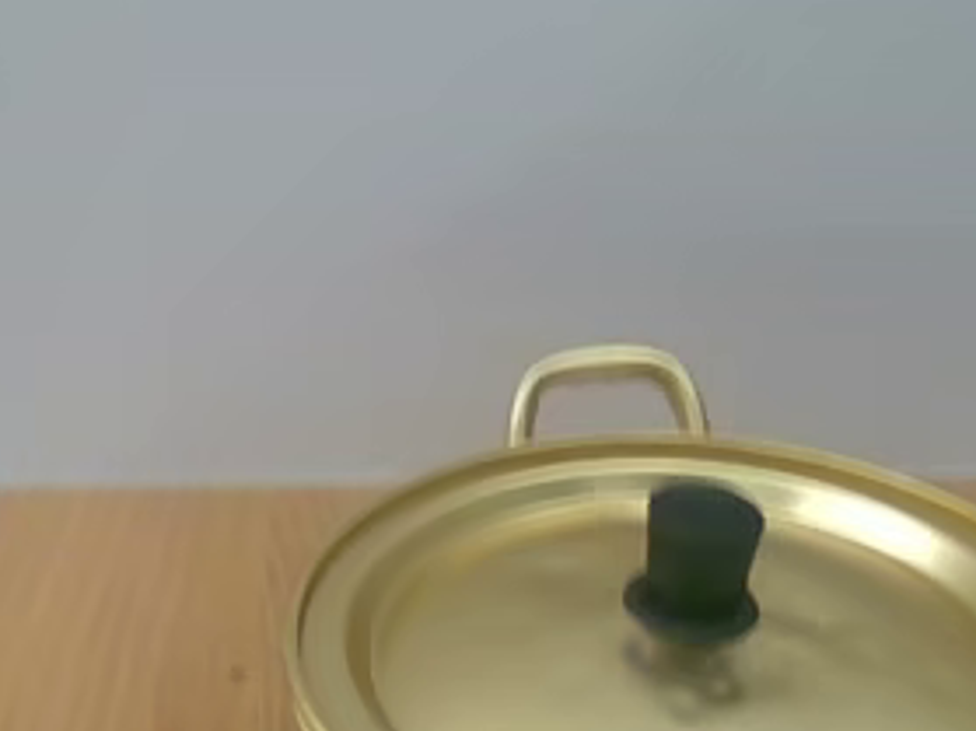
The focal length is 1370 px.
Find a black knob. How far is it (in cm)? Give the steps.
Position in the image: (701, 536)
Edges: (689, 640), (701, 483)
Size in pixels = √((701 − 689)² + (640 − 483)²) = 157 px
Physical size ≈ 3.2 cm
Depth = focal length × physical size / size in pixels = 1370 × 3.2 / 157 = 27.9 cm
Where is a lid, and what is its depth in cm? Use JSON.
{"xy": [662, 669], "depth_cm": 26.4}
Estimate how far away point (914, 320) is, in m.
0.466
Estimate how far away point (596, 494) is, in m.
0.345
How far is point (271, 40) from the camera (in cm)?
41.8
